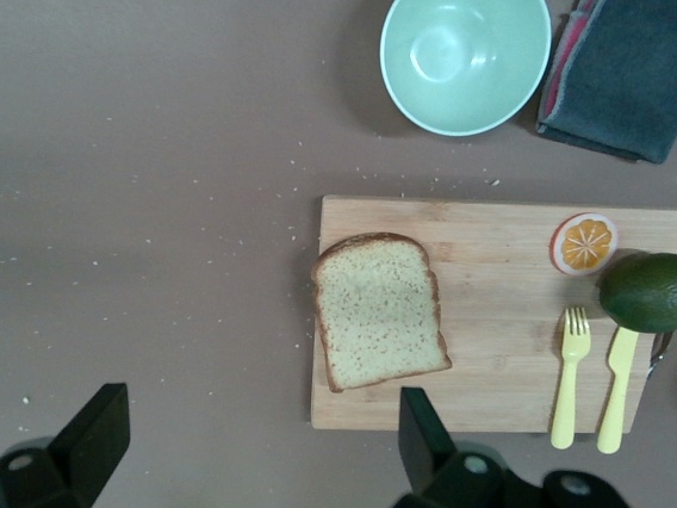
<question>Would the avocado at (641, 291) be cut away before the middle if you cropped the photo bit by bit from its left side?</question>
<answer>no</answer>
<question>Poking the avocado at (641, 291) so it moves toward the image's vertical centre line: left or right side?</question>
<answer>right</answer>
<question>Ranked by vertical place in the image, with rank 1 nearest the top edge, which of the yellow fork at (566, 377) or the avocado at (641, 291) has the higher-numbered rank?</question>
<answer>the yellow fork</answer>
